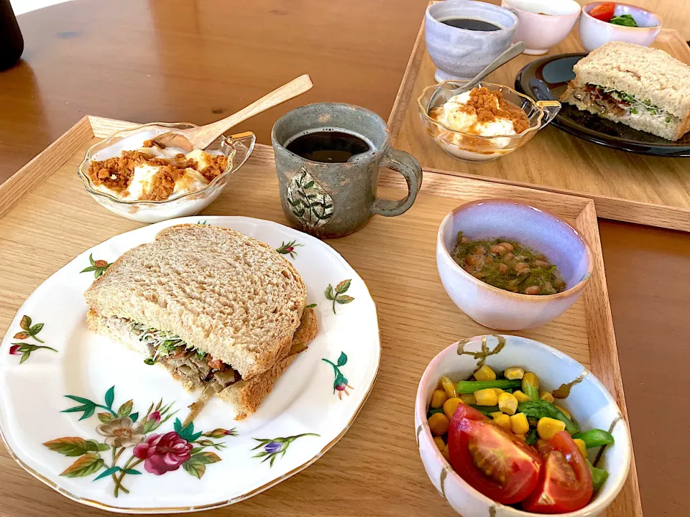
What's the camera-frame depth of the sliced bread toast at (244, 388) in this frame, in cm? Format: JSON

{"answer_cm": 33.9}

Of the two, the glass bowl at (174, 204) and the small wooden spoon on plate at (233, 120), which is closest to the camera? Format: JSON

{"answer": "glass bowl"}

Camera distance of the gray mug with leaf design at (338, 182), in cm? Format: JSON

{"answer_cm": 39.8}

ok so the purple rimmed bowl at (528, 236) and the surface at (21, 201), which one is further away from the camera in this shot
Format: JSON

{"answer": "surface at (21, 201)"}

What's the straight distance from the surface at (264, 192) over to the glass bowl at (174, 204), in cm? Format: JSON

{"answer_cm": 8.1}

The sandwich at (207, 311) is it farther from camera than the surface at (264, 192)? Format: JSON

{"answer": false}

